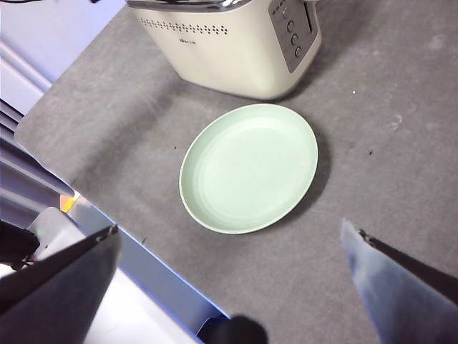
Judging by the photo, are the gripper fingertips left of the plate located at 248,168 or right of it?
left

So if the arm pushes the gripper 7 in forward, do the fingertips end up past the toaster or not? (Y/N)
N.

In this photo, which way must the plate located at 248,168 travel vertically to reach the toaster: up or down?
up

Tell me if the gripper is on the right or left side of the toaster as shown in the photo.
left

